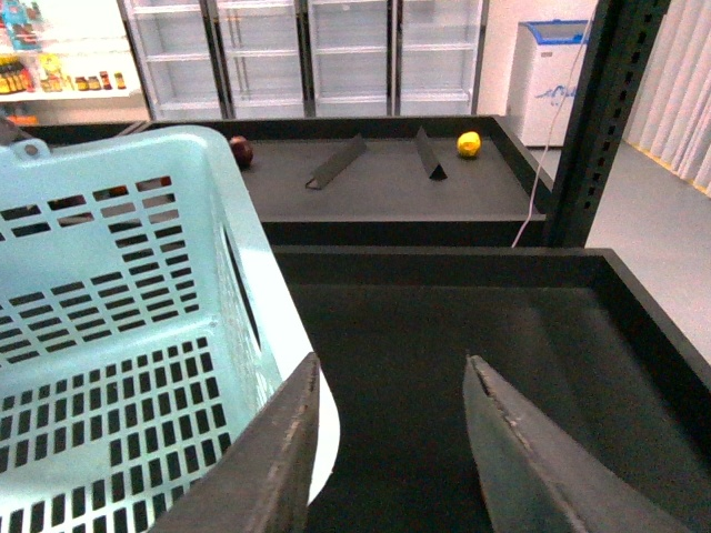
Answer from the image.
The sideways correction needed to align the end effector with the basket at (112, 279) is 0.209 m to the left.
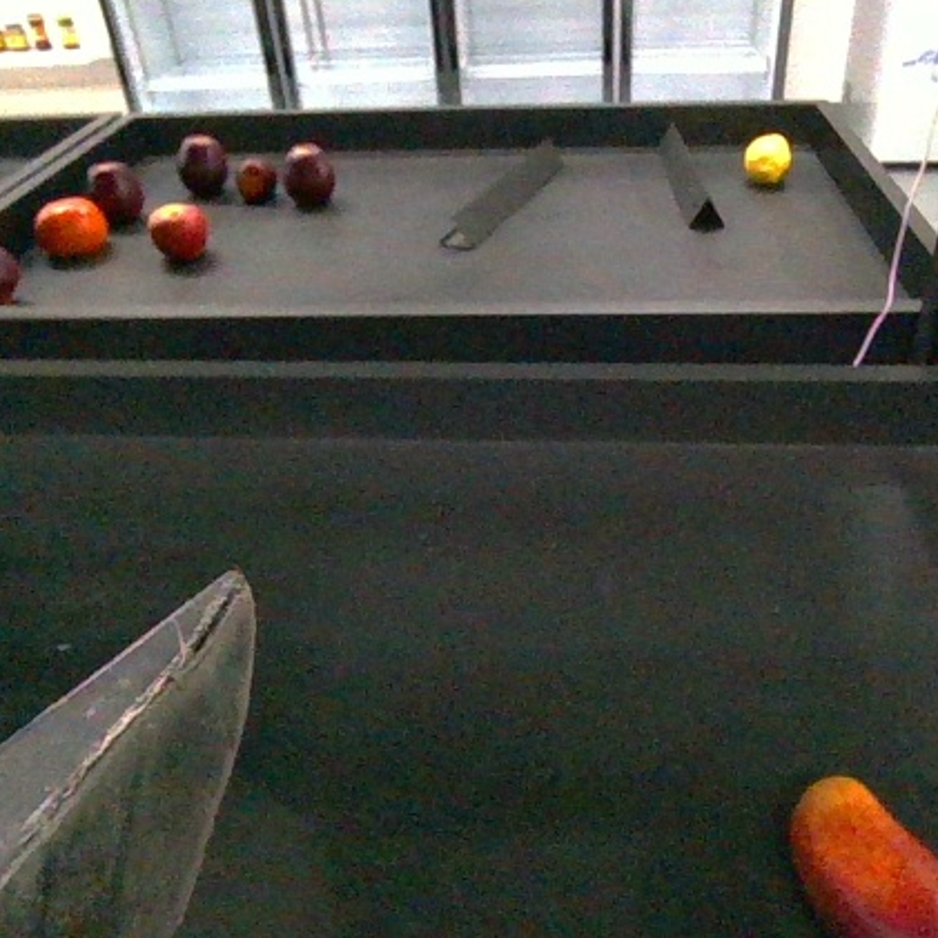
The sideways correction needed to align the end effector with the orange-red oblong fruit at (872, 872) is 0.153 m to the right.
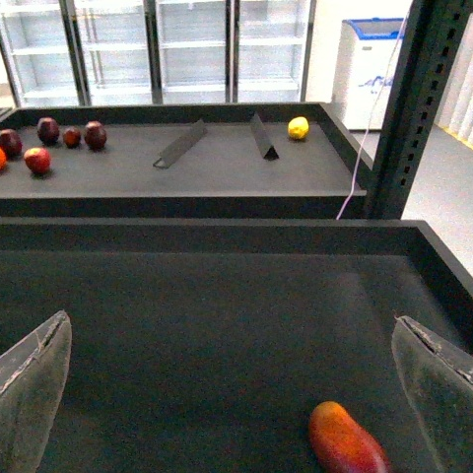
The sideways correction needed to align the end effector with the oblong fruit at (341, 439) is 0.151 m to the right.
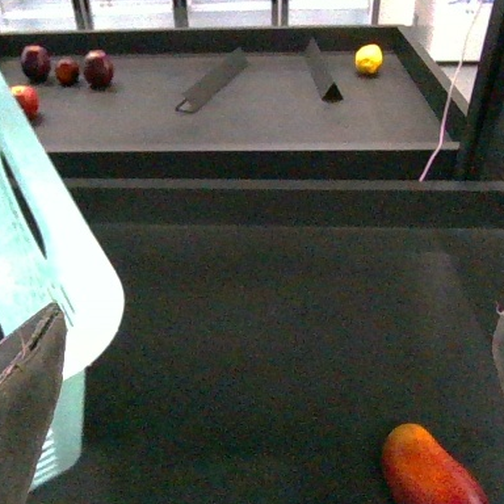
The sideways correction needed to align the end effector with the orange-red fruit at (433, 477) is 0.156 m to the right.
